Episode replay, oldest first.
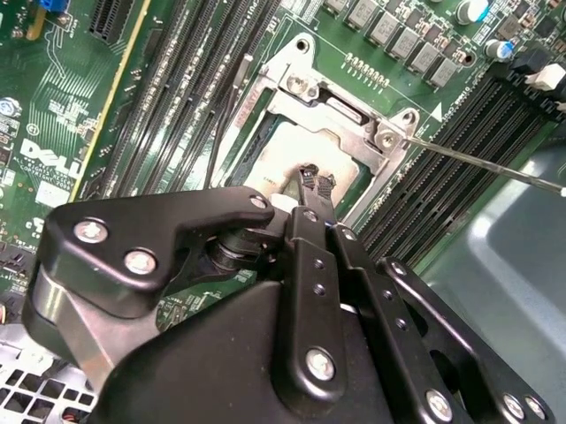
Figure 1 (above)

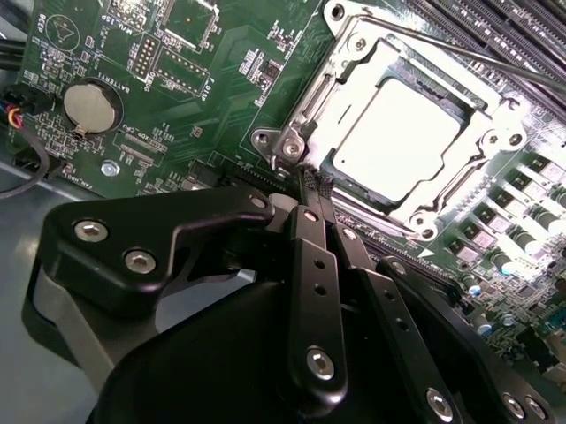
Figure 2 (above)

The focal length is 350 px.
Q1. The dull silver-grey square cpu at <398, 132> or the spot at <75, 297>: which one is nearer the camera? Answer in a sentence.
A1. Between the dull silver-grey square cpu at <398, 132> and the spot at <75, 297>, the lens is nearest to the spot at <75, 297>.

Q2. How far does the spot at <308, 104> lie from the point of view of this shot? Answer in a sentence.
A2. Relative to the camera, the spot at <308, 104> sits at a depth of 137 mm.

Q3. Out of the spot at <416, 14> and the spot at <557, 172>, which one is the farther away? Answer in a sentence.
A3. Ranking the spot at <416, 14> and the spot at <557, 172> by depth, the farther comes out as the spot at <557, 172>.

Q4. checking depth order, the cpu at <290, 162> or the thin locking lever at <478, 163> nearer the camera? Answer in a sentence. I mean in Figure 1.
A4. Out of the cpu at <290, 162> and the thin locking lever at <478, 163>, closest to the camera is the thin locking lever.

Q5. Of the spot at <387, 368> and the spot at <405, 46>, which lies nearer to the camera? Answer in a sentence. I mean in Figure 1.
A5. Of the two, the spot at <387, 368> and the spot at <405, 46>, the one nearest the camera is the spot at <387, 368>.

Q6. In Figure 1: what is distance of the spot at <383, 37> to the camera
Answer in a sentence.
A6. The spot at <383, 37> lies at roughly 133 mm from the camera.

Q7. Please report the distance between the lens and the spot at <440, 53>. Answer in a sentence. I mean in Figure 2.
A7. The z-distance from the camera to the spot at <440, 53> is 132 mm.

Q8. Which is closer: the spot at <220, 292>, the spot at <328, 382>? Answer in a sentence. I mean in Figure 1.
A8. Of the spot at <220, 292> and the spot at <328, 382>, the camera is closer to the spot at <328, 382>.

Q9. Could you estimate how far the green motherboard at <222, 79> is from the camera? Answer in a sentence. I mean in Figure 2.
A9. Looking through the camera, the green motherboard at <222, 79> is about 139 mm away.

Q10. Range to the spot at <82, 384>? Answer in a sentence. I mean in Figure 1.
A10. The estimated depth of the spot at <82, 384> from the camera is 234 mm.

